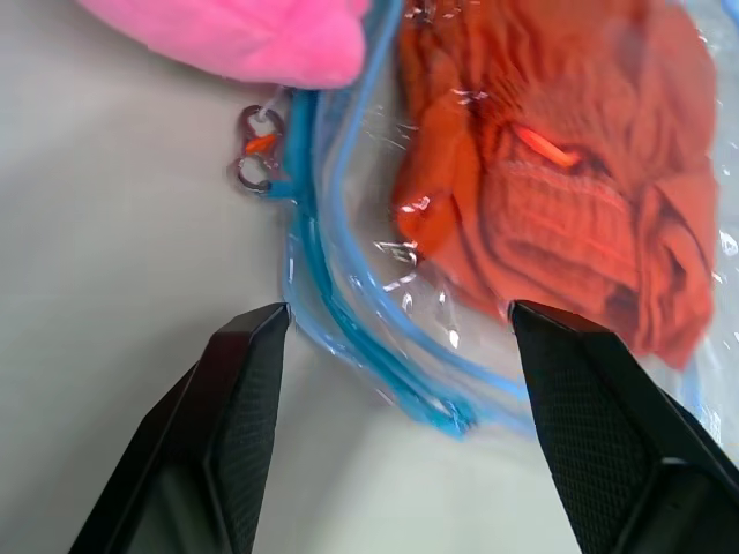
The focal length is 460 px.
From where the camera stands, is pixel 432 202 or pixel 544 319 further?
pixel 432 202

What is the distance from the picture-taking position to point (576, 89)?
0.544 feet

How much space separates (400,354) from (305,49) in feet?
0.306

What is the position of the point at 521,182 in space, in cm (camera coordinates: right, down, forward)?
(4.9, -2.9, 14.2)

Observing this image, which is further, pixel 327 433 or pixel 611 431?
pixel 327 433

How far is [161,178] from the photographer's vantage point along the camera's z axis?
126mm

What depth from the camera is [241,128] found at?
139mm

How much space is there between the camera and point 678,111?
0.190 meters

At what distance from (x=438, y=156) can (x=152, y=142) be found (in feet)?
0.267

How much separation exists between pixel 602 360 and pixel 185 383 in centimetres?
6.3

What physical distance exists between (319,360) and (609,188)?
0.372 feet

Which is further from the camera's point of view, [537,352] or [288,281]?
[288,281]

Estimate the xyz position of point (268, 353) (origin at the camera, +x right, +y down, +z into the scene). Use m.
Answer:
(-0.017, 0.014, 0.083)

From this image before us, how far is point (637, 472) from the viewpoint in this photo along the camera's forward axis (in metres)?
0.059

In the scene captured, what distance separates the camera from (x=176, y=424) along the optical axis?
0.203 ft

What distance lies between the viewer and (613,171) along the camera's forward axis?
0.160 meters

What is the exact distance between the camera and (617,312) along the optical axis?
0.519 ft

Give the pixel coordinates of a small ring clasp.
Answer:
(255,148)
